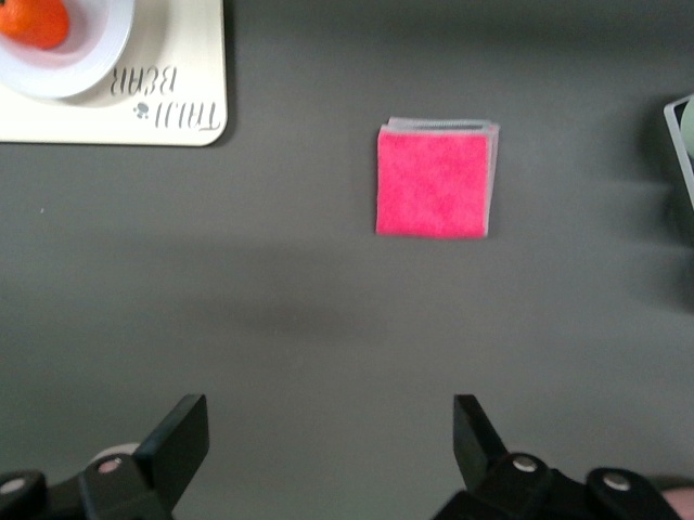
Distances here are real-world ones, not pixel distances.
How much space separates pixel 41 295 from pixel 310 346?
37.6 centimetres

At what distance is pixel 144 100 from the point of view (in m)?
0.483

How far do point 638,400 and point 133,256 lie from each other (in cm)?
63.6

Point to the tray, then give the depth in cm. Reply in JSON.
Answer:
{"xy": [119, 113], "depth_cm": 49.2}

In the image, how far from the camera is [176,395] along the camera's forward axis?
56.9cm

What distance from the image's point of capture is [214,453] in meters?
0.584

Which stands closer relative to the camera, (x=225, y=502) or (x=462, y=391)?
(x=462, y=391)

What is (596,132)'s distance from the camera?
16.77 inches

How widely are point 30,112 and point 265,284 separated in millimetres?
355

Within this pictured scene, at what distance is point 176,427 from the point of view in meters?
0.128

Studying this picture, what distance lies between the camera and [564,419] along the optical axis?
1.646ft

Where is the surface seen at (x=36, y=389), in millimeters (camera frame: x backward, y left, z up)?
(-598, 453, -184)

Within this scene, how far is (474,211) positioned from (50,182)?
0.520 metres

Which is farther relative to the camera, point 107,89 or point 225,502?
point 225,502

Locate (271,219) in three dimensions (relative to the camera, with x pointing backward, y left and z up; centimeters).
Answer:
(-49.5, 9.3, 5.0)

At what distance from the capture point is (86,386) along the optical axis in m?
0.585

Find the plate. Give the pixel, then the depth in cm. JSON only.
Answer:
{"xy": [95, 52], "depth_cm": 47.0}

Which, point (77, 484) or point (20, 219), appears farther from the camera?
point (20, 219)

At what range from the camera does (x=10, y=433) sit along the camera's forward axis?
62.4cm
